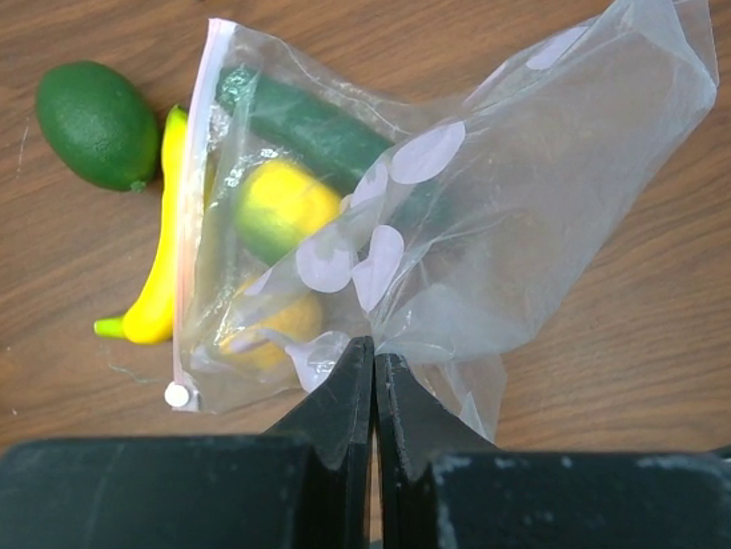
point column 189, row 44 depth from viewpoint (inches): 14
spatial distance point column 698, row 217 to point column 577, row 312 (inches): 4
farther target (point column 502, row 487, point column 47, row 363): point column 47, row 363
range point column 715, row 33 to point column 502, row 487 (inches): 15
